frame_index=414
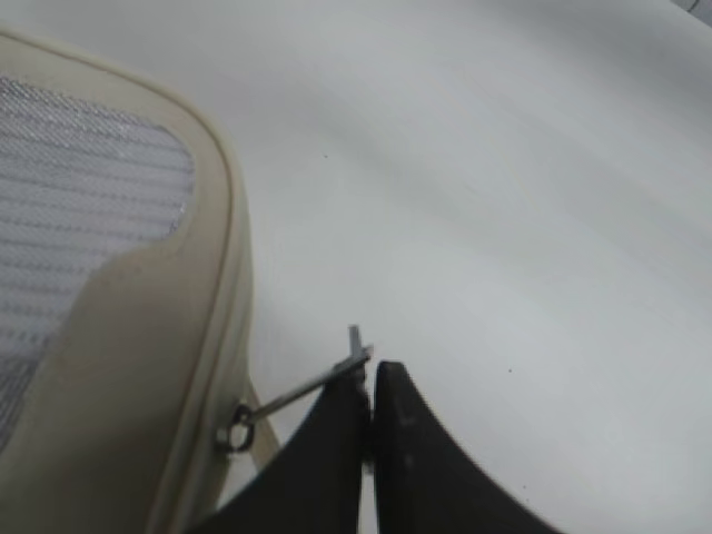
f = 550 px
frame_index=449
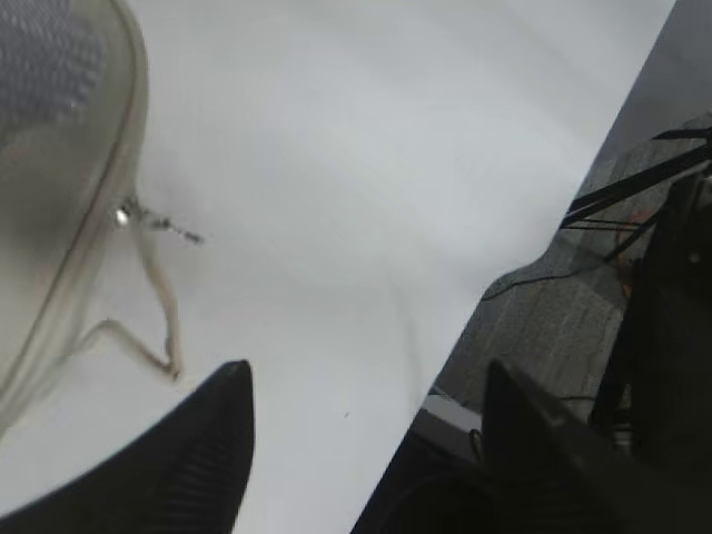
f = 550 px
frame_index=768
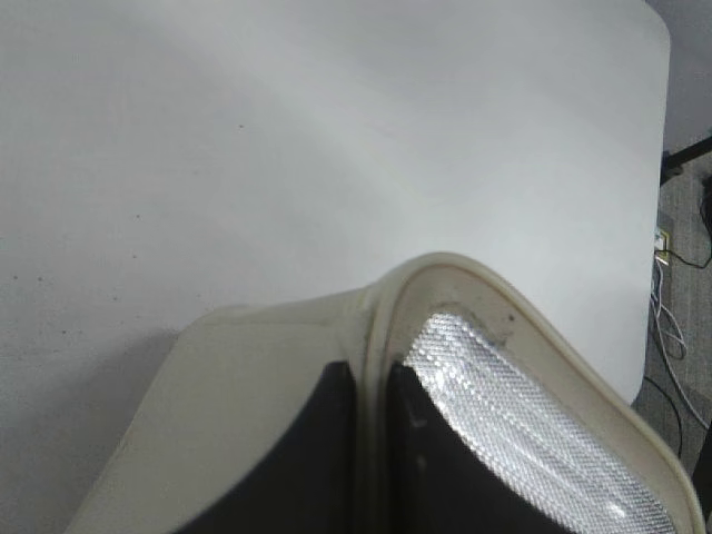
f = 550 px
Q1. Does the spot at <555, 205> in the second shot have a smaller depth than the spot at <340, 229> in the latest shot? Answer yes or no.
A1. No.

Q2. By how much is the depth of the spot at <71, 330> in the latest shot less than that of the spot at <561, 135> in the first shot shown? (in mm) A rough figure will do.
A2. 155

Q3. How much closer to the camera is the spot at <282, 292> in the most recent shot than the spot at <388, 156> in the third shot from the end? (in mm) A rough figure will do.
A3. 62

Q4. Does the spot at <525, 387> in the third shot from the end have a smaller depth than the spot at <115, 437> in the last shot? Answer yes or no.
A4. No.

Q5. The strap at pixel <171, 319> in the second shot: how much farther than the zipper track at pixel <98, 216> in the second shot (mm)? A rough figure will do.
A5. 134

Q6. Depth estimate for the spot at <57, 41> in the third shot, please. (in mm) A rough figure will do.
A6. 268

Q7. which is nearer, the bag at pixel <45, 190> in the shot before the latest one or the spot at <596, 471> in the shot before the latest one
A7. spot at <596, 471> in the shot before the latest one

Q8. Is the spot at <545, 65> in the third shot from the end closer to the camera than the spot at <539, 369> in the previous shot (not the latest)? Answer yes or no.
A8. Yes.

